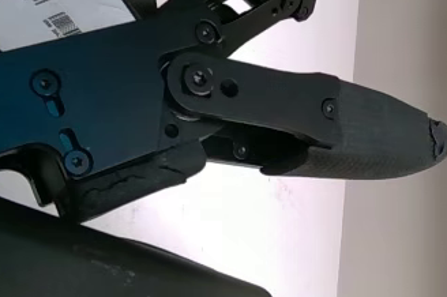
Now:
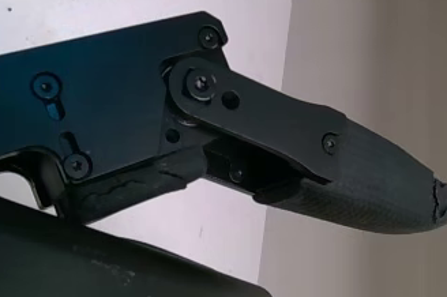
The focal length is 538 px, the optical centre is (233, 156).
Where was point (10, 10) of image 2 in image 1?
hidden
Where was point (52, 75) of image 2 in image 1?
on the gripper
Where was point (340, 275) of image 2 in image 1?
out of view
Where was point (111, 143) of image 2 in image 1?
on the gripper
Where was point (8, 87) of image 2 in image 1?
on the gripper
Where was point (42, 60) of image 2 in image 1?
on the gripper
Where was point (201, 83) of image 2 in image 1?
on the gripper
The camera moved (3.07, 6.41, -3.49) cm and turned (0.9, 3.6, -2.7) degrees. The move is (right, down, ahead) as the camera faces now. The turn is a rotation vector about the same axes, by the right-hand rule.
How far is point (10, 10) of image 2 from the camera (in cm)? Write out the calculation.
Same point in image 1: hidden, so can't triangulate
Depth ≈ 28.0 cm
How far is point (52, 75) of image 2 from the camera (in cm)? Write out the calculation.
Same point in image 1: it moves with the camera, so can't triangulate
Depth ≈ 7.9 cm
